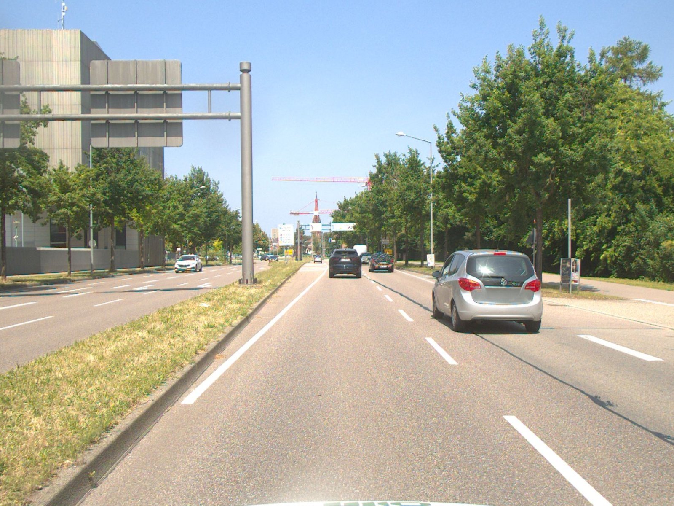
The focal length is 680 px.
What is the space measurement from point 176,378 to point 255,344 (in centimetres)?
397

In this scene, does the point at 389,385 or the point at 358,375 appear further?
the point at 358,375

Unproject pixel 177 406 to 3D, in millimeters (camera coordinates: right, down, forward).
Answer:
(-1566, 1440, 6713)

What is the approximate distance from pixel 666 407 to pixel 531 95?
68.2ft

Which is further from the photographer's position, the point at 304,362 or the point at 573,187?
the point at 573,187

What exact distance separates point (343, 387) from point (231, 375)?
153cm

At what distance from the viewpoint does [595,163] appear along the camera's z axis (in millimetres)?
24792

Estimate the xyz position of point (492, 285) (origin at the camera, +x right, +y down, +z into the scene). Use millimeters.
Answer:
(2880, 574, 12609)

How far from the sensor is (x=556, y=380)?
8.39 metres

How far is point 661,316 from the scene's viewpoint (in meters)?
16.6

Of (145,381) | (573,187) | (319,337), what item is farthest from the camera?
(573,187)

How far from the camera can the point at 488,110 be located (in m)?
26.9

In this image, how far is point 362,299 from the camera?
21.9 meters

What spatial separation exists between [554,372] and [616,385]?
0.94 metres

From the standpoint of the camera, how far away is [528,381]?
325 inches

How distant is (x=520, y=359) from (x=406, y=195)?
46.0 m

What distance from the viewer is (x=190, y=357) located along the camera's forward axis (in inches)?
331

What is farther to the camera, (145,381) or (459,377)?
(459,377)

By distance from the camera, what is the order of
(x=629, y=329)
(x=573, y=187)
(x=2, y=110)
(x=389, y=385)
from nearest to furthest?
1. (x=389, y=385)
2. (x=629, y=329)
3. (x=2, y=110)
4. (x=573, y=187)

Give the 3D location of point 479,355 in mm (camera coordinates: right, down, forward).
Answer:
(2166, 1488, 10373)

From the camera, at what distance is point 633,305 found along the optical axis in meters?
19.6

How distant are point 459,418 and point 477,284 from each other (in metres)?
6.47

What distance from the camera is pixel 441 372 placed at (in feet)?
29.2
